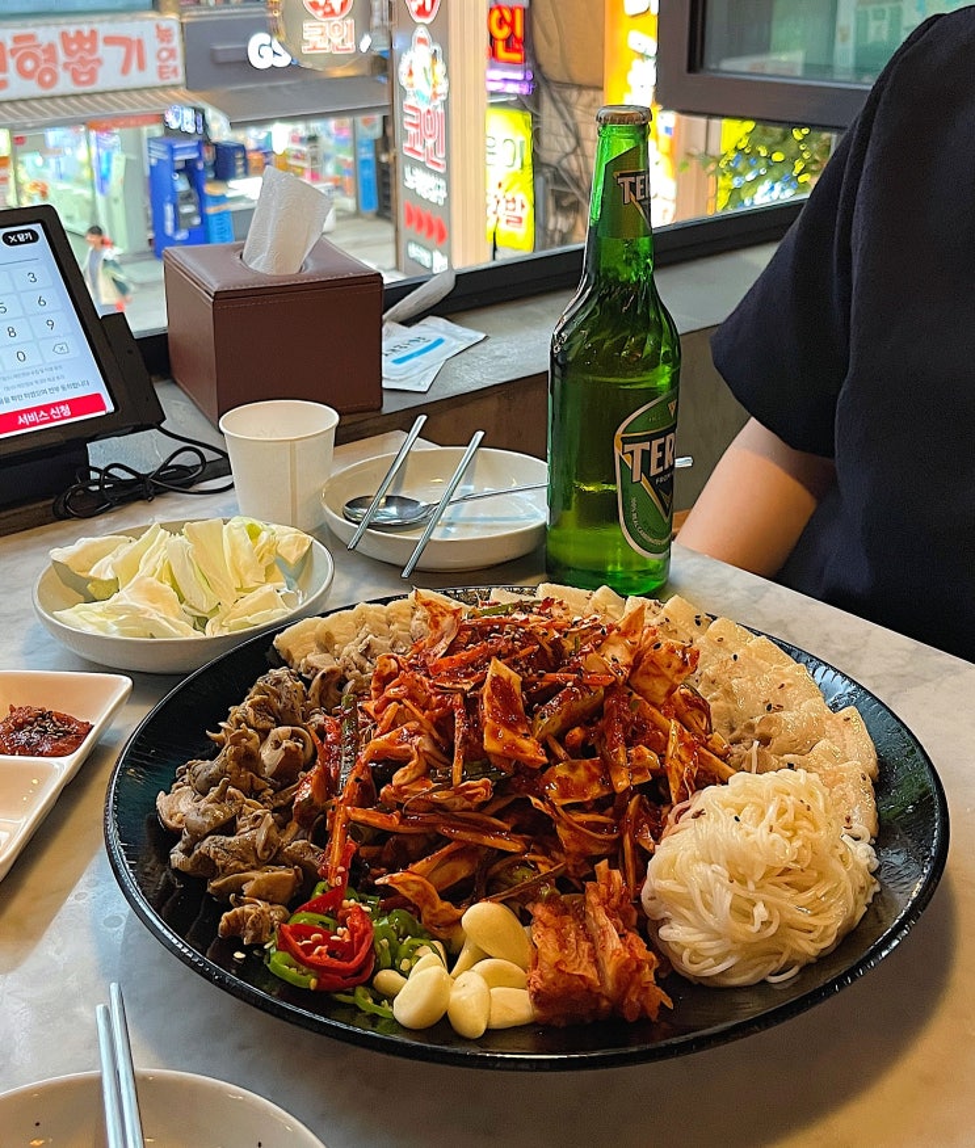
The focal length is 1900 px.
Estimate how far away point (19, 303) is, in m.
1.19
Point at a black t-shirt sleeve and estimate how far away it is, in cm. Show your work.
Position in the image: (814, 289)
Endpoints: (767, 423), (932, 17)
Span in pixels = √((932 − 767)² + (423 − 17)²) = 438 px
Actual span ≈ 27.0 cm
Depth = focal length × actual span / span in pixels = 1900 × 27.0 / 438 = 117.1 cm
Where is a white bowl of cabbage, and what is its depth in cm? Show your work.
Position in the image: (180, 589)
Endpoints: (36, 610), (332, 568)
Span in pixels = √((332 − 36)² + (610 − 568)²) = 299 px
Actual span ≈ 16.3 cm
Depth = focal length × actual span / span in pixels = 1900 × 16.3 / 299 = 103.6 cm
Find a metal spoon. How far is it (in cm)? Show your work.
Position in the image: (421, 511)
Endpoints: (343, 516), (692, 461)
Span in pixels = √((692 − 343)² + (516 − 461)²) = 353 px
Actual span ≈ 21.0 cm
Depth = focal length × actual span / span in pixels = 1900 × 21.0 / 353 = 113.0 cm
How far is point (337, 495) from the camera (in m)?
1.16
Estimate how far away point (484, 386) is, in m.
1.52
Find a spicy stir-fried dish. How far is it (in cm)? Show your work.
Position in the image: (530, 807)
Endpoints: (158, 807), (871, 807)
Span in pixels = 871 − 158 = 713 px
Actual span ≈ 30.6 cm
Depth = focal length × actual span / span in pixels = 1900 × 30.6 / 713 = 81.5 cm
